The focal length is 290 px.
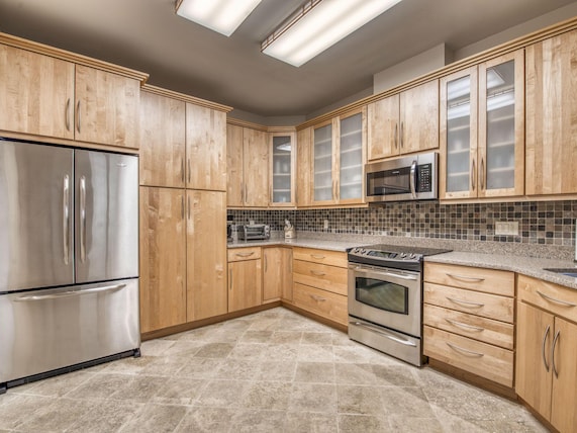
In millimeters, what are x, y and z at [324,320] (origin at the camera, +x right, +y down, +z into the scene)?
(414, 1166, 3250)

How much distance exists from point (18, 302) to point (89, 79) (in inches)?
68.3

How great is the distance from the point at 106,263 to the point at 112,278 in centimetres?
14

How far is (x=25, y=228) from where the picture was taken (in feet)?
6.95

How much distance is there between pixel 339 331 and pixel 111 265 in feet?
7.33

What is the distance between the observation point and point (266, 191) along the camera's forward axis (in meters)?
4.01

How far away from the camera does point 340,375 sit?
2.20 m

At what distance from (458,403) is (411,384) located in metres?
0.30

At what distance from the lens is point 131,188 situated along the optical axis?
251 cm

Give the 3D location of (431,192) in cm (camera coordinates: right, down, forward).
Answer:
(124, -20, 246)

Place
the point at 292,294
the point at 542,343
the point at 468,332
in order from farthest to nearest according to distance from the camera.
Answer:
the point at 292,294 → the point at 468,332 → the point at 542,343

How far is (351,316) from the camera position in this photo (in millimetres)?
2841

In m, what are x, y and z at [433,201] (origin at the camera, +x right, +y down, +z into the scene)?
(1.34, -0.13, 2.64)

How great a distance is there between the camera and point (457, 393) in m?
1.94

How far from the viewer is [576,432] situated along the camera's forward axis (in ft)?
4.28

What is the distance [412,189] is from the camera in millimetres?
2561

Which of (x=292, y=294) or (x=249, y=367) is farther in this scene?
(x=292, y=294)

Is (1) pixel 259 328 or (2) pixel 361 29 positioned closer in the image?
(2) pixel 361 29

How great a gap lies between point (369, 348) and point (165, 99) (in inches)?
122

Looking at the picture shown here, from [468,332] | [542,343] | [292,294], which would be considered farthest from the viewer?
[292,294]

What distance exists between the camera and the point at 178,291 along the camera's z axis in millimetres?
2992

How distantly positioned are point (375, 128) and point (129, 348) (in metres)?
3.05

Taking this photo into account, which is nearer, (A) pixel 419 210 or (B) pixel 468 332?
(B) pixel 468 332
